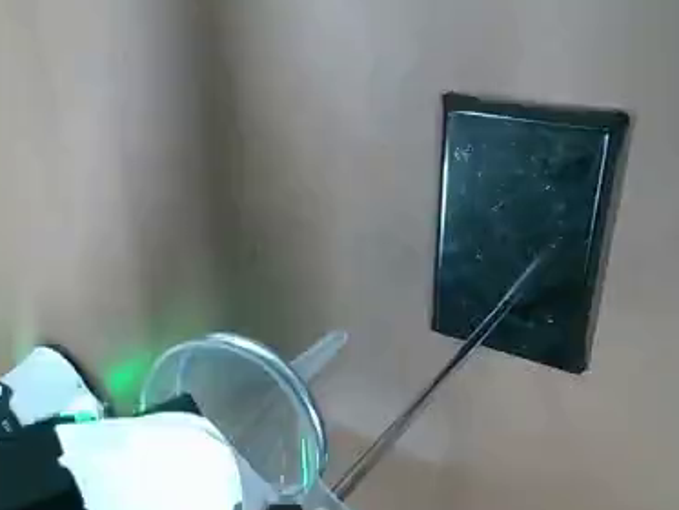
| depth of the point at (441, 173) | 22 inches |
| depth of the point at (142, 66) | 28 inches |
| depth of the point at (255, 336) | 30 inches |
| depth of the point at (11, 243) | 38 inches |
